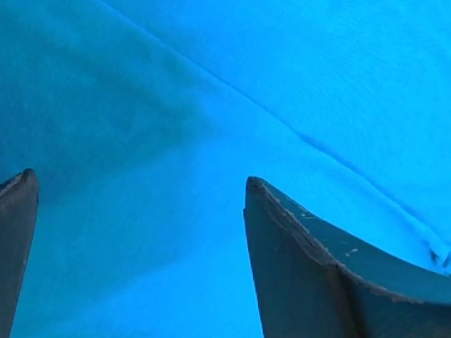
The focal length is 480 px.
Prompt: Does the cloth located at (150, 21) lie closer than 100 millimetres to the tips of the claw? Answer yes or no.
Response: Yes

